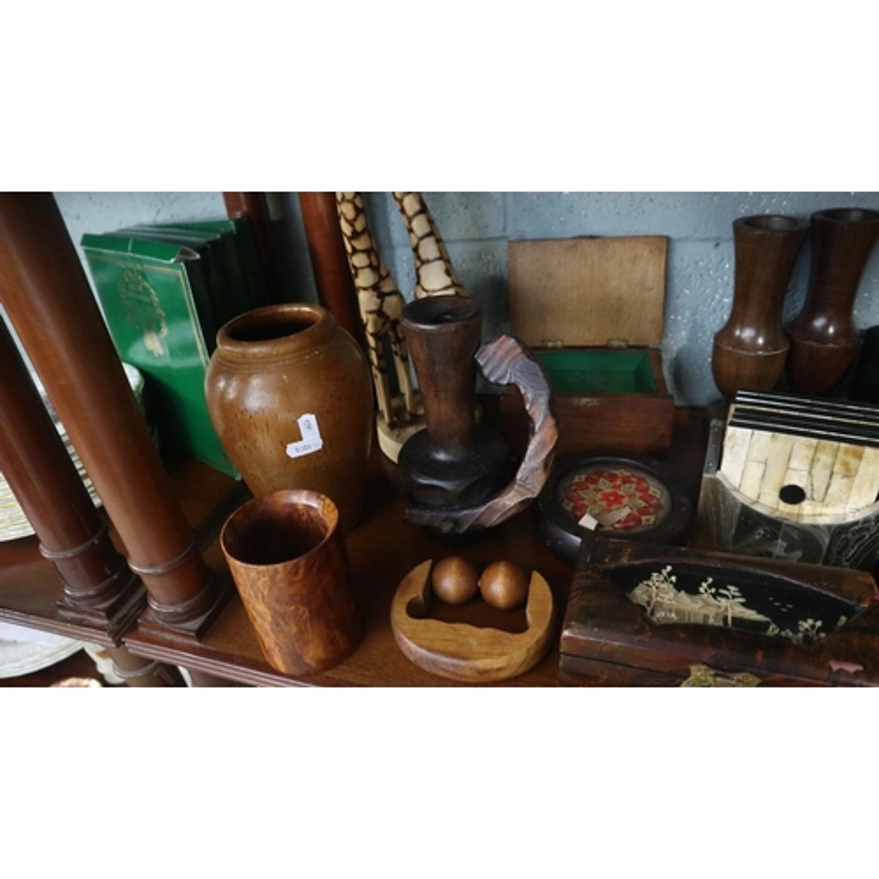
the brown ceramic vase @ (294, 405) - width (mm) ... 131
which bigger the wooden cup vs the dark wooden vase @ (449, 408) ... dark wooden vase
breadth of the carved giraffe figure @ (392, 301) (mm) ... 95
